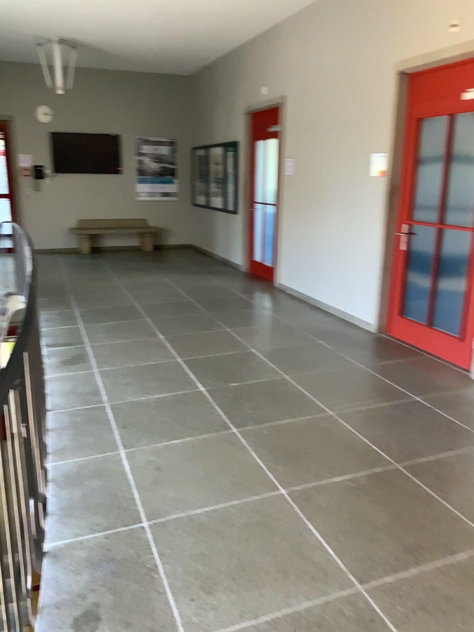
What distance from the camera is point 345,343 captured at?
4824 millimetres

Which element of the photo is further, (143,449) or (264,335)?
(264,335)

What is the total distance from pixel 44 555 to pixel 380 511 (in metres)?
1.49

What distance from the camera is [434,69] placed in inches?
167

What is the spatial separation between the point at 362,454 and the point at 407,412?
2.26 ft

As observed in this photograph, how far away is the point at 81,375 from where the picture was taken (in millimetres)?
4035

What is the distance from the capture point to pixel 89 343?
4742 millimetres

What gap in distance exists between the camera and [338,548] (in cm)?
220

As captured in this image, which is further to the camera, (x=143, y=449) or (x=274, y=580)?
(x=143, y=449)

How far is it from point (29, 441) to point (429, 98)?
13.1 feet

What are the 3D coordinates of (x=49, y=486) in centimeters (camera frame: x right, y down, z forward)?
(-93, 88, 261)

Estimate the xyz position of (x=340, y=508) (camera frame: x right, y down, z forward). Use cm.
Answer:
(49, 94, 247)

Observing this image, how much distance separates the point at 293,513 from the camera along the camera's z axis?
2434 mm

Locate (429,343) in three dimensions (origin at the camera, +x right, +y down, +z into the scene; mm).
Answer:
(1666, 294, 4527)

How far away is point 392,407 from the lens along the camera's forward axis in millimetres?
3559

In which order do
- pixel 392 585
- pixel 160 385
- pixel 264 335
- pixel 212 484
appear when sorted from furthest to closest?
pixel 264 335 → pixel 160 385 → pixel 212 484 → pixel 392 585

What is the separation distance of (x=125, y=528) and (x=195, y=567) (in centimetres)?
40

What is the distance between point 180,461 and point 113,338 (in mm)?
2261

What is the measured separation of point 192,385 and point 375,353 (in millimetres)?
1700

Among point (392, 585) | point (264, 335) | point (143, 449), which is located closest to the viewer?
point (392, 585)

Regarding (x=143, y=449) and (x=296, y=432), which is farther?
(x=296, y=432)

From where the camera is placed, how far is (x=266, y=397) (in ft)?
12.1

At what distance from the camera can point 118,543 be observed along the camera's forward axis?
7.31 feet
